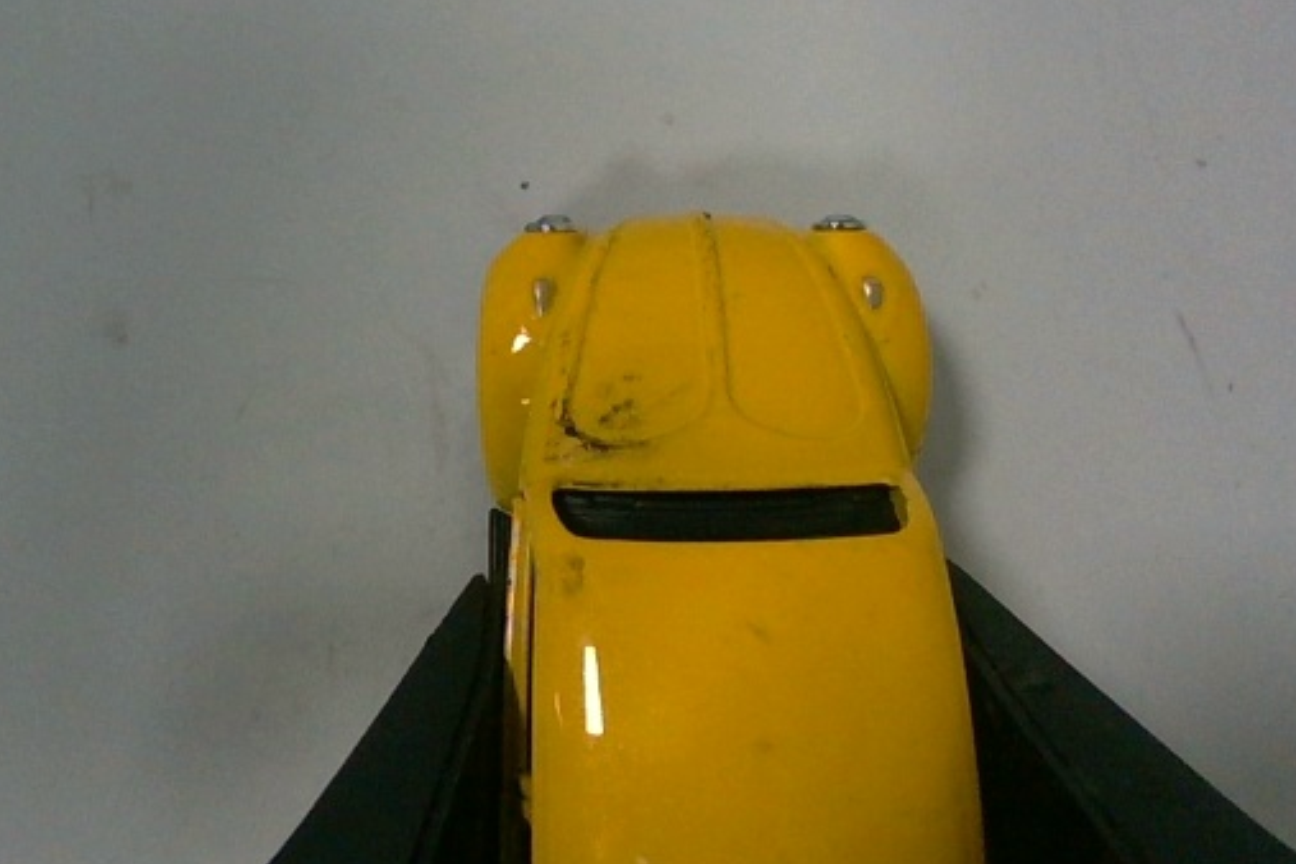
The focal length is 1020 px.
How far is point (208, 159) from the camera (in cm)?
13.1
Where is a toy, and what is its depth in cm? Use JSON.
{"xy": [740, 742], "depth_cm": 7.6}
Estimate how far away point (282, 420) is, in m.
0.121
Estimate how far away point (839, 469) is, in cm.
9.0
